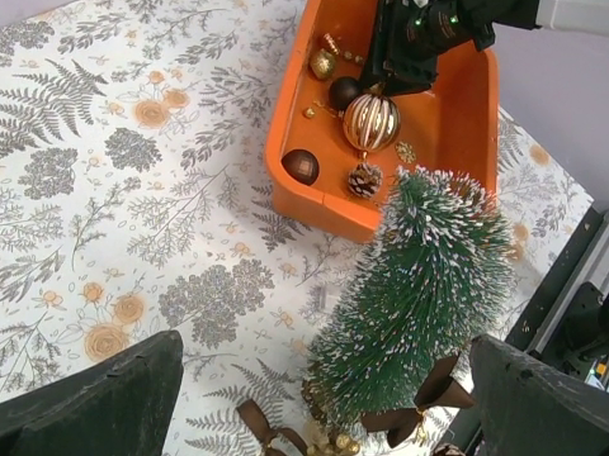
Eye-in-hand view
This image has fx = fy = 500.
How wide should I open the fingers to get around the gold ball @ (371, 118) in centimetres? Number only.
7
Which sits further from the lens, the tree or the brown bow @ (438, 390)?
brown bow
Give me the range from the camera to the gold ball @ (371, 118). [centimetres] Number only.
63
